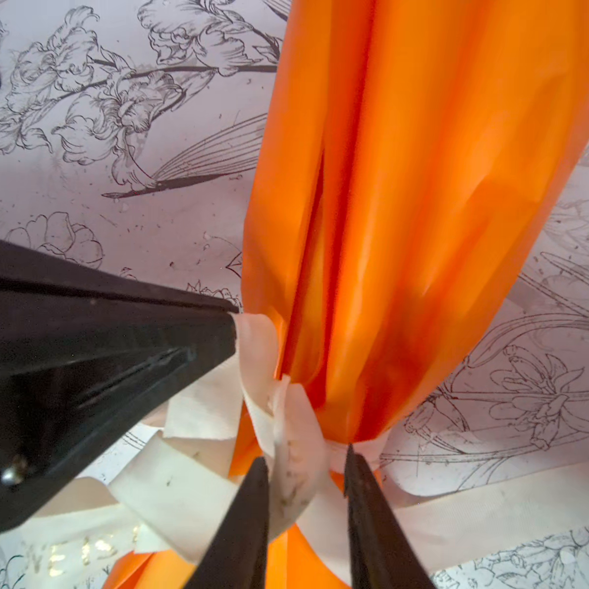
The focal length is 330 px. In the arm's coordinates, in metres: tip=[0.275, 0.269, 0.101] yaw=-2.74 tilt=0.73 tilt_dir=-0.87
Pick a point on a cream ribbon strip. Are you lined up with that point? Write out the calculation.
Cream ribbon strip: at (542, 506)
Going straight down, the gripper lands at: (302, 476)
Error right in the image ≈ 0.092 m
Error up in the image ≈ -0.032 m
Image right, in the arm's axes = (cos(yaw), sin(yaw)) = (cos(-2.74), sin(-2.74)) = (-0.920, -0.391)
Image up, in the arm's axes = (-sin(yaw), cos(yaw)) = (0.391, -0.920)
Move = error right × image right + error up × image up = 0.092 × (-0.920, -0.391) + (-0.032) × (0.391, -0.920) = (-0.097, -0.007) m
New position = tip + move = (0.275, 0.269) + (-0.097, -0.007) = (0.178, 0.262) m
Length of the move = √((-0.097)² + (-0.007)²) = 0.097 m
Lined up (within 0.02 m)? 0.097 ≥ 0.02, so no
